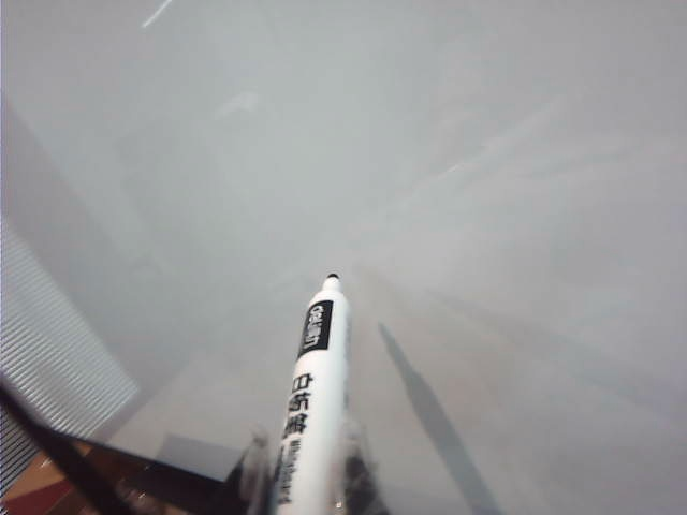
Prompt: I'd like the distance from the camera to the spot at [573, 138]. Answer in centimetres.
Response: 14.9 centimetres

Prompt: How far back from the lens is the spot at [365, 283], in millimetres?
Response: 231 millimetres

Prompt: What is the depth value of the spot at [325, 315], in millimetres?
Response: 153 millimetres

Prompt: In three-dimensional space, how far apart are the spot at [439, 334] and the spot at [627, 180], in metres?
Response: 0.103 metres

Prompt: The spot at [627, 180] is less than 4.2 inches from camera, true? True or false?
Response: false

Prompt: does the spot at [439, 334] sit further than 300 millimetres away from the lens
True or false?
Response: false

